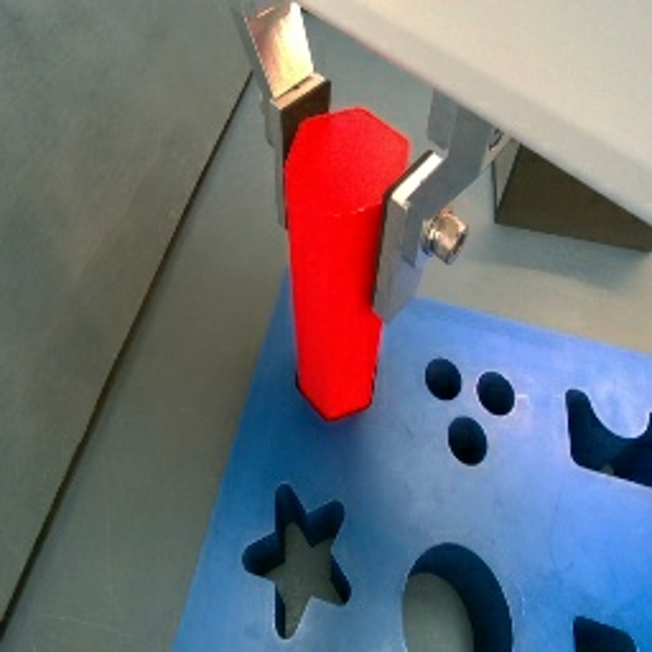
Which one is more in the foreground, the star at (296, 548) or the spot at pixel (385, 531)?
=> spot at pixel (385, 531)
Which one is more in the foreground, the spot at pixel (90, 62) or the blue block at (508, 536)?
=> blue block at (508, 536)
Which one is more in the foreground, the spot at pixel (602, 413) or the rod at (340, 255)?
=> rod at (340, 255)
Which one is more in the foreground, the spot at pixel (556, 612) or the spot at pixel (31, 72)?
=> spot at pixel (556, 612)
